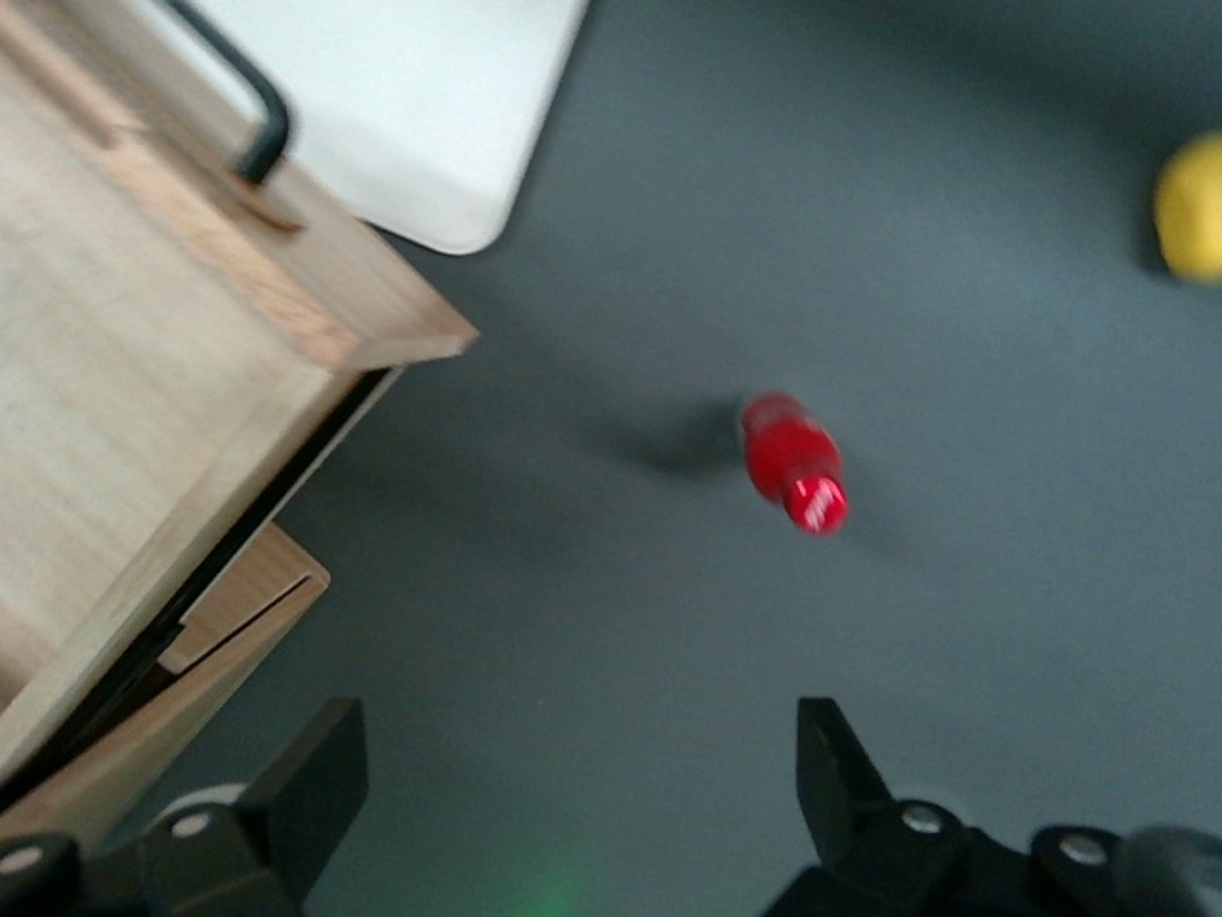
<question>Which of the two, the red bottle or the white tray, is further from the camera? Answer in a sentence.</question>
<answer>Comparing how far the red bottle and the white tray are from the camera, the farther is the white tray.</answer>
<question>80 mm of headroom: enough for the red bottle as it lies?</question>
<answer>no</answer>
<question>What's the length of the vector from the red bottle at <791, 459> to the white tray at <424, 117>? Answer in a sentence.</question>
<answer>The estimated distance from the white tray at <424, 117> to the red bottle at <791, 459> is 334 mm.</answer>
